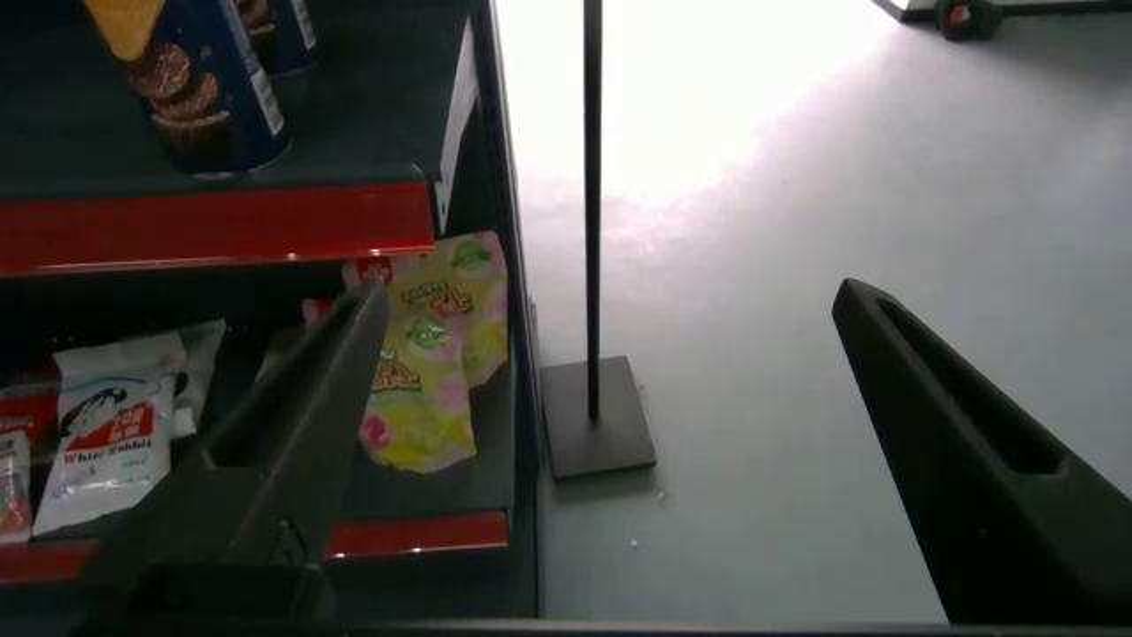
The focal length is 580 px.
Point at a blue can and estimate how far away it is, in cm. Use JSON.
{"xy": [179, 43], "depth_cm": 26.9}
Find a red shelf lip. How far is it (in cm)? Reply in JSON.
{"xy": [336, 222], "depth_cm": 32.5}
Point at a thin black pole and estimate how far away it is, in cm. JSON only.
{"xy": [591, 292], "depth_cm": 104.1}
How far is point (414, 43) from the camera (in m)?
0.46
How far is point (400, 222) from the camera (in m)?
0.33
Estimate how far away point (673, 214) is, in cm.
184.0
